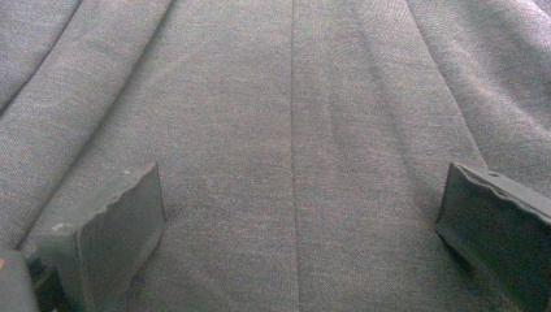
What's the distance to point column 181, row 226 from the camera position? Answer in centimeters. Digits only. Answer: 8.5
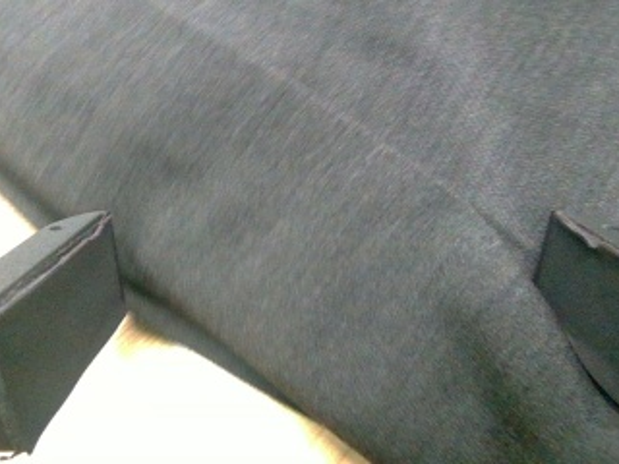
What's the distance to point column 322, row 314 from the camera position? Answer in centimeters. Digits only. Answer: 9.5
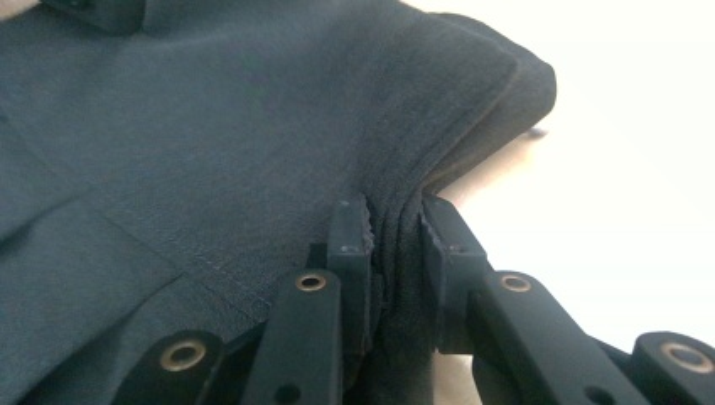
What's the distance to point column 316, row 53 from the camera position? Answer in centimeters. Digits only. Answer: 14.4
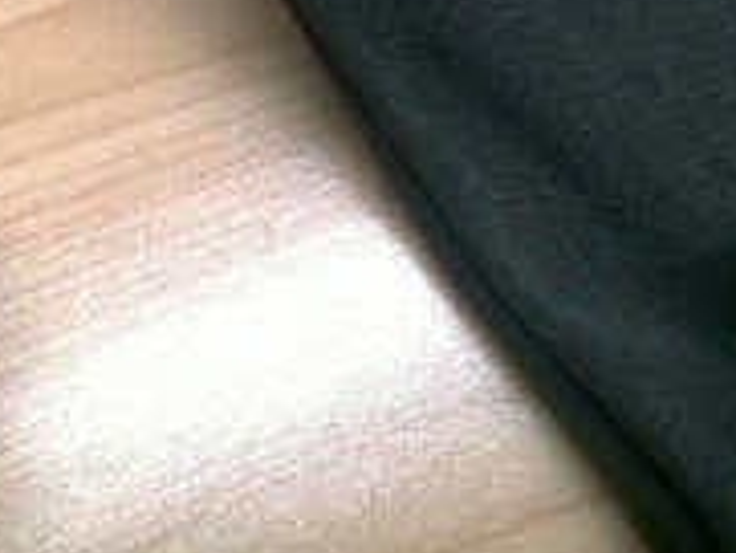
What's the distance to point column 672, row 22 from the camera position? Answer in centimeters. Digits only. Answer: 9.8
